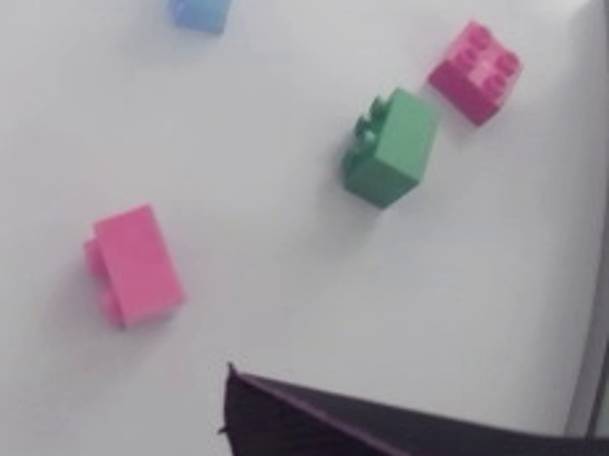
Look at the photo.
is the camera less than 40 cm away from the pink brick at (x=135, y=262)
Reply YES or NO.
YES
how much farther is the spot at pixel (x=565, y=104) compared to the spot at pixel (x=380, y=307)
5.9 cm
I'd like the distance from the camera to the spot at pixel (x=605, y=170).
28.1 cm
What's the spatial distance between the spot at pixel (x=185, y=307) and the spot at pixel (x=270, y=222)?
4.4 cm
